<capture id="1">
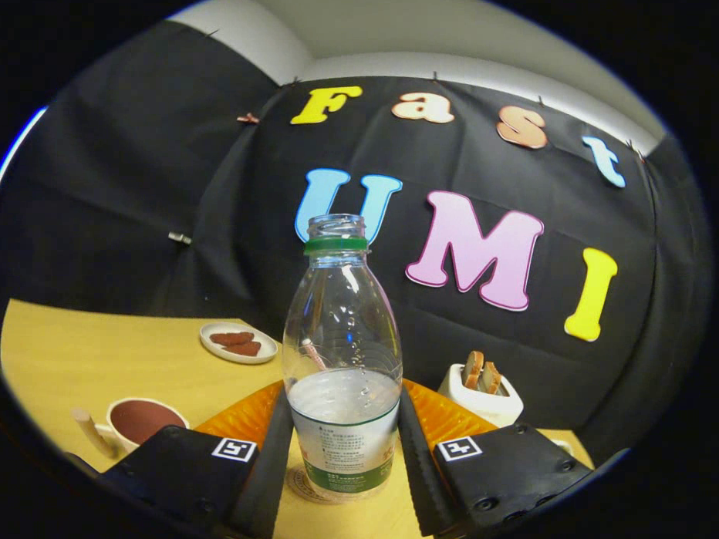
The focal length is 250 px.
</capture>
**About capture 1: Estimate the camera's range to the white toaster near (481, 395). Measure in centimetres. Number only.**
26.0

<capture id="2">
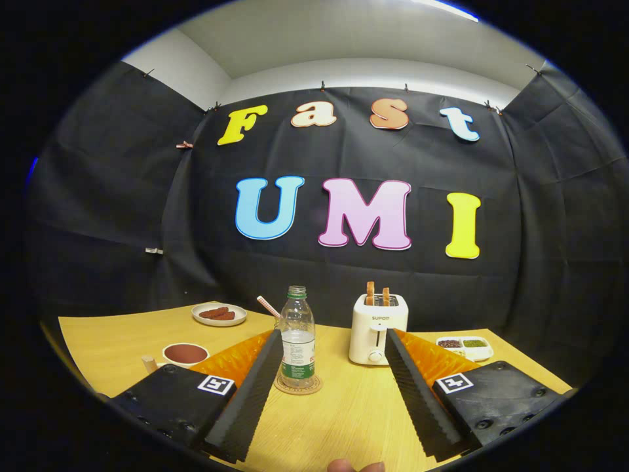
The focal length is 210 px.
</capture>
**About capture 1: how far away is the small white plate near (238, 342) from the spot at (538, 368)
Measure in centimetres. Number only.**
78.1

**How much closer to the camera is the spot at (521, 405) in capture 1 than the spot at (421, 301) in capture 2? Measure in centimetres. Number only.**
42.5

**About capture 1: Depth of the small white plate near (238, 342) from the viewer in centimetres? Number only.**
56.3

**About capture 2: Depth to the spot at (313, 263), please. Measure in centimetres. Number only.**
78.4

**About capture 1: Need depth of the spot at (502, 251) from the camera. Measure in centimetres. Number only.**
57.2

